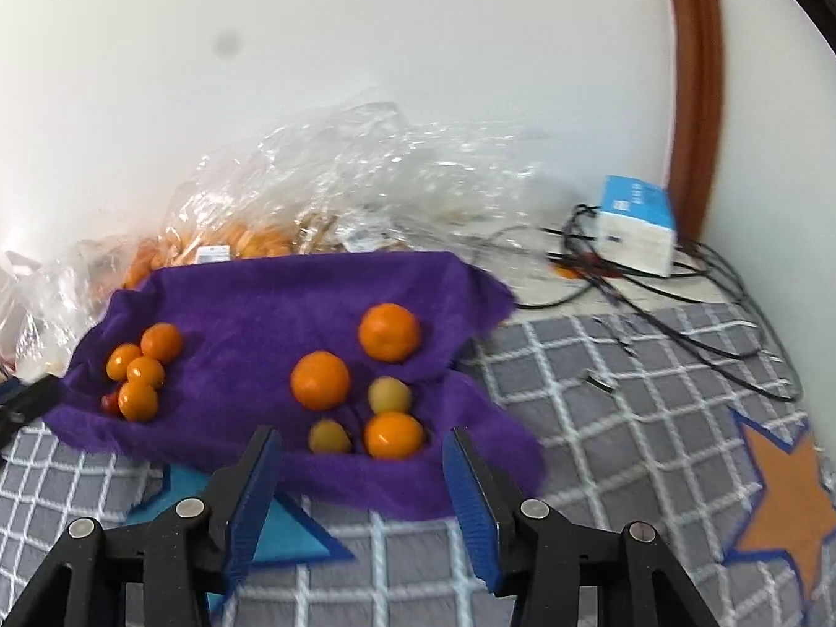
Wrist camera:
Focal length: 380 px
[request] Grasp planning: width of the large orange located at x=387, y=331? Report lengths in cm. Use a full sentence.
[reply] A gripper closing on the large orange located at x=387, y=331 needs an opening of about 4.4 centimeters.
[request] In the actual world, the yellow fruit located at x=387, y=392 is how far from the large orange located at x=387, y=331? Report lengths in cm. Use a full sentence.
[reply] Measured point to point, the yellow fruit located at x=387, y=392 and the large orange located at x=387, y=331 are 4.7 centimeters apart.
